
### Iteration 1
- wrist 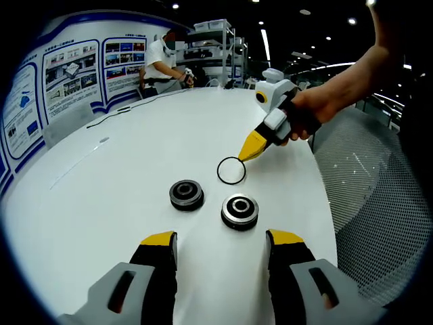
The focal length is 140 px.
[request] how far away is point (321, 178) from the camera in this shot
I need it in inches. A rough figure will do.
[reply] Looks like 9 in.

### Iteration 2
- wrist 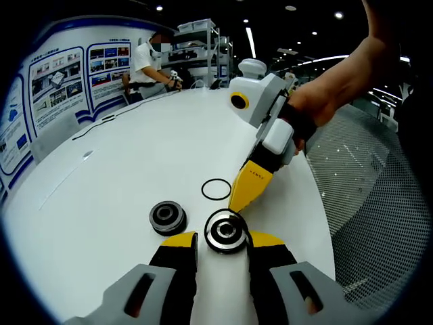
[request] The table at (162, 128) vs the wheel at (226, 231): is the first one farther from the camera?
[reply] Yes
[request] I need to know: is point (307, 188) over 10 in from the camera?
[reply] No
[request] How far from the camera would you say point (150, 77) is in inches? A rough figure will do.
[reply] Estimated at 43 in.

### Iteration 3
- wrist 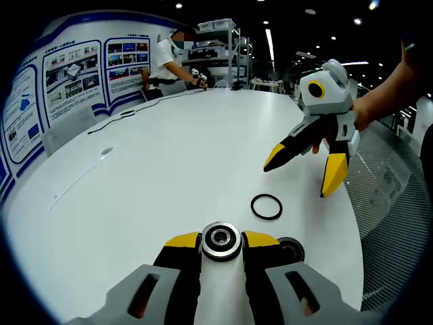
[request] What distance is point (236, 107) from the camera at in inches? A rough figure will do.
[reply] Looks like 25 in.
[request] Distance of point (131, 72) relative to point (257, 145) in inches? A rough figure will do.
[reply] Looks like 98 in.
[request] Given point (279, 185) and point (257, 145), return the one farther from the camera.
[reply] Point (257, 145) is the farther one.
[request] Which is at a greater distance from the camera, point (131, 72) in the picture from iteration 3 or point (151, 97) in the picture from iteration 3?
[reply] Probably point (131, 72) in the picture from iteration 3.

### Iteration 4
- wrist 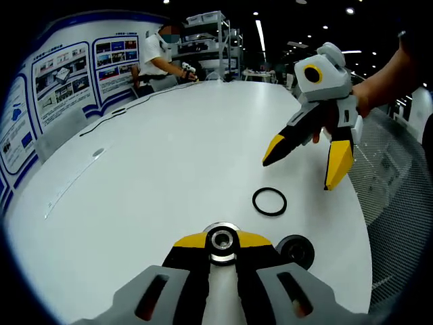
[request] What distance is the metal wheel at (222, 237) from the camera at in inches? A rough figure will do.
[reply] Around 5 in.
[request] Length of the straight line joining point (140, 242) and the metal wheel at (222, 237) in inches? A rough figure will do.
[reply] 4 in
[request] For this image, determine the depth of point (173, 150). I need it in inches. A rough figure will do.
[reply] Somewhere near 11 in.
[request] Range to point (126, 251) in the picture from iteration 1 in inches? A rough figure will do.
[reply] Estimated at 5 in.
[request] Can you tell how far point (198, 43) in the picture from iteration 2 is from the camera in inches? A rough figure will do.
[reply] Somewhere near 102 in.
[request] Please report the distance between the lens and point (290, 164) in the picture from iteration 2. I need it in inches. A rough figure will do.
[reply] It's about 10 in away.
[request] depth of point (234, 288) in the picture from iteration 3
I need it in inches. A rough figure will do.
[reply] Estimated at 4 in.
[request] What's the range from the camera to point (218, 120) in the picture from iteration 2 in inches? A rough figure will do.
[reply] 18 in or so.
